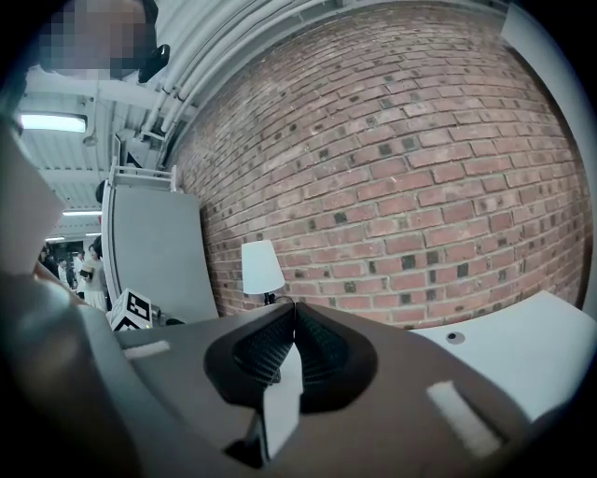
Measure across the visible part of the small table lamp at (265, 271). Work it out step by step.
True size ≈ 13.7 cm
Opposite edges: (243, 274), (281, 270)
Apparent size = √((281 - 243)² + (274 - 270)²) = 38 px
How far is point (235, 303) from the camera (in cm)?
76.8
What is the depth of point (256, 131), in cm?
60.7
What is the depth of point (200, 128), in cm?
94.1
